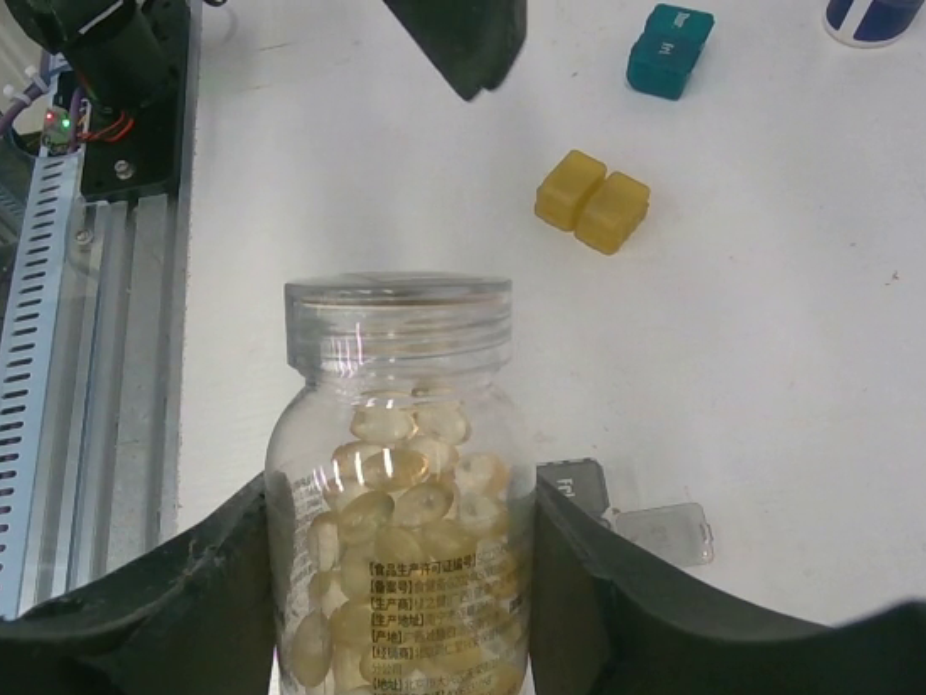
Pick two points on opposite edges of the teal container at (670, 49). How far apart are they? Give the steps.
Actual size ≈ 4.0 cm
Edges: (639, 36), (696, 63)
Apparent size = sqrt((696 - 639)^2 + (63 - 36)^2) = 63 px
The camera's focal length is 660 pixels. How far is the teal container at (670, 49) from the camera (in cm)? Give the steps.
Depth = focal length * actual size / apparent size = 660 * 4.0 / 63 = 41.9 cm
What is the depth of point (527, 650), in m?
0.12
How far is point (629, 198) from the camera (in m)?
0.38
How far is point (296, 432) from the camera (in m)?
0.11
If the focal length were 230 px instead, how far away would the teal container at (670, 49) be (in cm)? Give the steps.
Depth = focal length * actual size / apparent size = 230 * 4.0 / 63 = 14.6 cm
